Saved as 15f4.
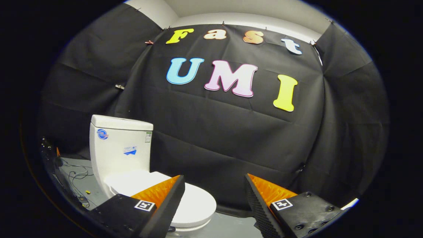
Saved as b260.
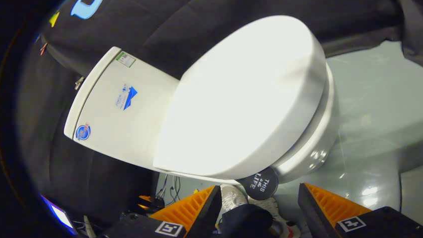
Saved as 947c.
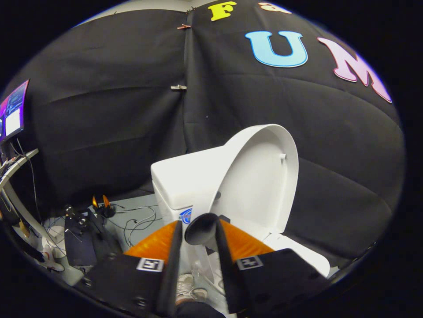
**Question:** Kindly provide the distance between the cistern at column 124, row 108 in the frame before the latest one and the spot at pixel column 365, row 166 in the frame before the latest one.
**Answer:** 64.2 centimeters

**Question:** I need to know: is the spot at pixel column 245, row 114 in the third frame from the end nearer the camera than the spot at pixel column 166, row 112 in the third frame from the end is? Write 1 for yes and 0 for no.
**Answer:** 1

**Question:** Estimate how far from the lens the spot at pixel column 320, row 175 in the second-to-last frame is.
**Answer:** 30.8 centimeters

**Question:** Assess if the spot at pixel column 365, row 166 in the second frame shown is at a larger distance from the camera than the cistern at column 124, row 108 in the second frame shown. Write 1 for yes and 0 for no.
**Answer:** 0

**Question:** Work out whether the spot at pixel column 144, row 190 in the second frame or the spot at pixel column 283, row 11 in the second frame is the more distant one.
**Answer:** the spot at pixel column 144, row 190 in the second frame

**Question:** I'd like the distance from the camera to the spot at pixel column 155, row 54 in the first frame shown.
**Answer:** 115.1 centimeters

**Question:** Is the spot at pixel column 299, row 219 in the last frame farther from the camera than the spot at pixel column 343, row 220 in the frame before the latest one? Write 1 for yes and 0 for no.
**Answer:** 1

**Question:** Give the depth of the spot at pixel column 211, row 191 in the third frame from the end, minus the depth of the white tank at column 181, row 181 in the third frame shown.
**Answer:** 50.1 centimeters

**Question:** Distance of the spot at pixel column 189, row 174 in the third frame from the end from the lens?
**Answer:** 76.4 centimeters

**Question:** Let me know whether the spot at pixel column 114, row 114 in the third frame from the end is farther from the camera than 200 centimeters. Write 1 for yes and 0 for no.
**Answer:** 0

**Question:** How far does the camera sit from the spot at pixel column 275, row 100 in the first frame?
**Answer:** 76.9 centimeters

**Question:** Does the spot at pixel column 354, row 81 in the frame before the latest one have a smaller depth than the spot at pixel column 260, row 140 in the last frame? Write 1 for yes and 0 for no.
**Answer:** 0

